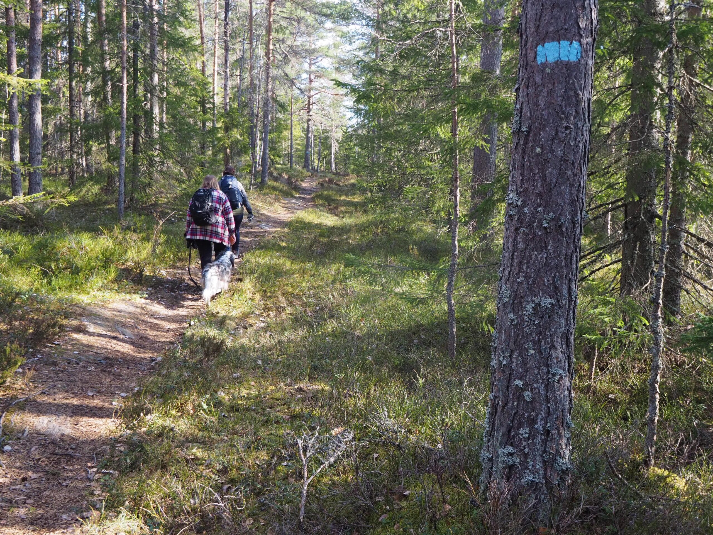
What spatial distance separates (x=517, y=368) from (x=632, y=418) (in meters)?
3.03

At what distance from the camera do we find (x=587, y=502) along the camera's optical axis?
8.92ft

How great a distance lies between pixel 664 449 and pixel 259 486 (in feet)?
12.6

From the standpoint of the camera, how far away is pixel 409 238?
13977mm

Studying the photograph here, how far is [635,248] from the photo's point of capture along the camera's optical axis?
5.51m

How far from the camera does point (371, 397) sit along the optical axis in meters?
4.80

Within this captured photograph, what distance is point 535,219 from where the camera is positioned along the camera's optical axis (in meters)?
2.66

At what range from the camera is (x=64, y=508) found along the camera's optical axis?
123 inches

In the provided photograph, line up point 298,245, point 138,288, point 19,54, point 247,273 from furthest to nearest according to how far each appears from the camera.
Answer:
point 19,54
point 298,245
point 247,273
point 138,288

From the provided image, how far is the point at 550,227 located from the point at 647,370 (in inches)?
158

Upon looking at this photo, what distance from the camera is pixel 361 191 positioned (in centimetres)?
2492

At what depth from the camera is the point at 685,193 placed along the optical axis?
4.88 m

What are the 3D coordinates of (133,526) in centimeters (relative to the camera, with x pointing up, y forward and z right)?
(-194, 300, -167)

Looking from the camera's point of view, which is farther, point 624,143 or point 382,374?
point 382,374

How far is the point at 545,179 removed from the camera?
265 centimetres

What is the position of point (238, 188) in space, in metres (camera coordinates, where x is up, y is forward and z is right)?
(1.89, 9.60, -2.83)

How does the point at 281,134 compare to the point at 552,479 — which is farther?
the point at 281,134

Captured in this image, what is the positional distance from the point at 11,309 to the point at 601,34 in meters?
9.09

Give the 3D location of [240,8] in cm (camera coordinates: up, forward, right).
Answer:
(1705, 2642, -767)

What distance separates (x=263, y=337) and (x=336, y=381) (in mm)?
2032

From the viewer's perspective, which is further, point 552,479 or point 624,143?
point 624,143

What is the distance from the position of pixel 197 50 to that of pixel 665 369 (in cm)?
1798

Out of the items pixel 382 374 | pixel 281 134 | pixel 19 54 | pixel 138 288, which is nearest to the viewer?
pixel 382 374
